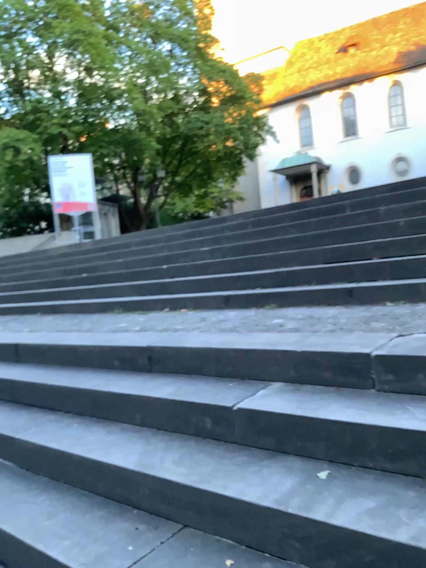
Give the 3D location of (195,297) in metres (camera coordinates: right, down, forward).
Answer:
(-0.16, 0.19, 4.57)

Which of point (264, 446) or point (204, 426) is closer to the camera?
point (264, 446)

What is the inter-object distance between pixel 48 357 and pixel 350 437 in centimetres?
222

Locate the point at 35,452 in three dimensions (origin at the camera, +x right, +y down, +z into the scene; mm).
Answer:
(-784, 777, 2115)

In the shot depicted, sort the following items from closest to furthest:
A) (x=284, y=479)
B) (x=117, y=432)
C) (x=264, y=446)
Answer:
(x=284, y=479) < (x=264, y=446) < (x=117, y=432)

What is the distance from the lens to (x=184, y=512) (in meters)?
1.54

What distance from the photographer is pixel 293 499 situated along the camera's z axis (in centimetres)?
135

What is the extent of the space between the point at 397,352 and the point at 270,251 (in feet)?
10.4

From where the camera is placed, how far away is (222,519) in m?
1.45

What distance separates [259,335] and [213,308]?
172 cm

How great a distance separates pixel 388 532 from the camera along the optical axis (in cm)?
113

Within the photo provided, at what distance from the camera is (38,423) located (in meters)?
2.37

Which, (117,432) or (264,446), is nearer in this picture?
(264,446)

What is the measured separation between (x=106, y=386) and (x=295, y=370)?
37.8 inches

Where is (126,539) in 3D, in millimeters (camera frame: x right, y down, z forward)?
(-270, 825, 1502)

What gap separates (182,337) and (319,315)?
0.85 meters

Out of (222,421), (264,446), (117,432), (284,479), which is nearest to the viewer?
(284,479)

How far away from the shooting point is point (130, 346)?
2643mm

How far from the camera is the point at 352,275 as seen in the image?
3.74 m

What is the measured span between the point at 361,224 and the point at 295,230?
2.35 ft

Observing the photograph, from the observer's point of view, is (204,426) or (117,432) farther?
(117,432)

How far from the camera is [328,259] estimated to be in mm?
4184

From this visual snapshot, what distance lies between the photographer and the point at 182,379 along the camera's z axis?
229 centimetres
